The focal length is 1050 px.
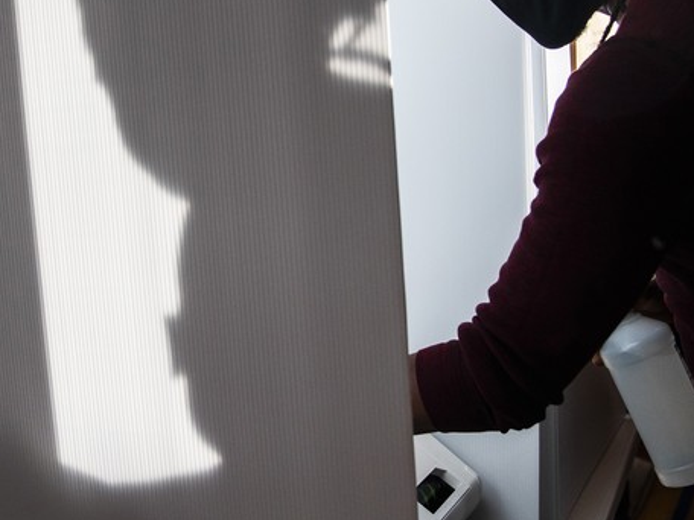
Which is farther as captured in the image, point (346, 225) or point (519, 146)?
point (519, 146)

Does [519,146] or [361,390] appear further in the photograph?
[519,146]

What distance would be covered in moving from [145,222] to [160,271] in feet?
0.14

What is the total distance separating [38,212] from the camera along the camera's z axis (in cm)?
88

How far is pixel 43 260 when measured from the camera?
0.88 metres

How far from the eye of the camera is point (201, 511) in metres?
0.86

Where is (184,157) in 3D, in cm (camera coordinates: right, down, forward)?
(-13, -8, 82)

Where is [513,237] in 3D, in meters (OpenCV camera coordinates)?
(0.21, -0.03, 1.39)

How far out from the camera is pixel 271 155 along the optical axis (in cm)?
79

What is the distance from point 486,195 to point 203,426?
0.65m

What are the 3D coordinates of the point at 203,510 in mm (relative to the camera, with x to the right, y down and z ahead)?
(-118, 204, 864)

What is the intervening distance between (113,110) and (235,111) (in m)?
0.11

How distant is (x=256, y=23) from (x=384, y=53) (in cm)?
11

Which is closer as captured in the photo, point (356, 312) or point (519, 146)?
point (356, 312)

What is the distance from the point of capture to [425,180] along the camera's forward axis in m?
1.41

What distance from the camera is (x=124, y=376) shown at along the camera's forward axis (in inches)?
34.3

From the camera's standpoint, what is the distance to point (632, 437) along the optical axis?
2017mm

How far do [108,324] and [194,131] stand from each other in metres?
0.18

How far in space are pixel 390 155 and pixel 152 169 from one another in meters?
0.19

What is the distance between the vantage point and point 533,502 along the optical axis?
4.72ft

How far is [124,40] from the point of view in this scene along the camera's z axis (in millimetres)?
827
